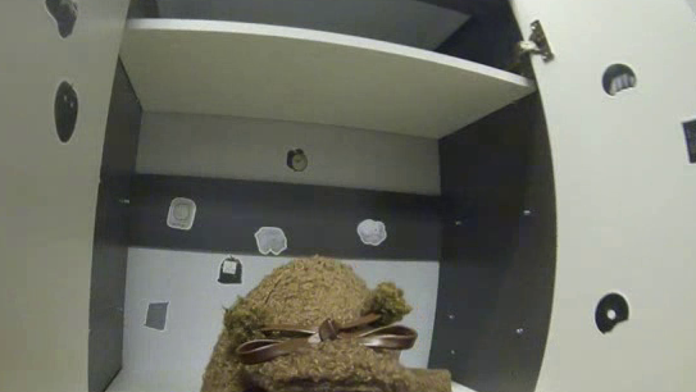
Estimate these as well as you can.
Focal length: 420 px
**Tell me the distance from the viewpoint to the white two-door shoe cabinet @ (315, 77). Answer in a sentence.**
The range from the camera to the white two-door shoe cabinet @ (315, 77) is 46.0 centimetres.

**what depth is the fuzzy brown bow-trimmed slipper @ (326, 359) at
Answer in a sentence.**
As far as I can tell, the fuzzy brown bow-trimmed slipper @ (326, 359) is 13.1 centimetres from the camera.

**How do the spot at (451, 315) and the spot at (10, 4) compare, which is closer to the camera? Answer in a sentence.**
Comparing how far the spot at (451, 315) and the spot at (10, 4) are from the camera, the nearer is the spot at (10, 4).

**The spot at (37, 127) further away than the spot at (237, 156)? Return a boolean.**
False

